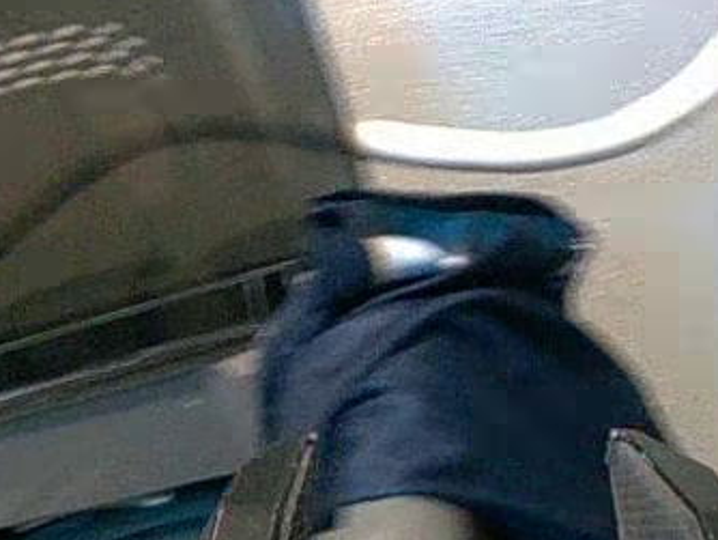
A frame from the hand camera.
- How far does the camera sit from pixel column 695, row 226?
- 546 millimetres
- How distant is pixel column 263, row 9 from pixel column 108, row 293?
- 169 millimetres
- what is distance between pixel column 9, row 465 and pixel column 437, row 459
- 324 millimetres
- how far is pixel column 136, row 450 from pixel column 695, row 226 in real life
- 362 millimetres
- Checking: how far is pixel column 9, row 465 from my camera right now?
- 479 millimetres
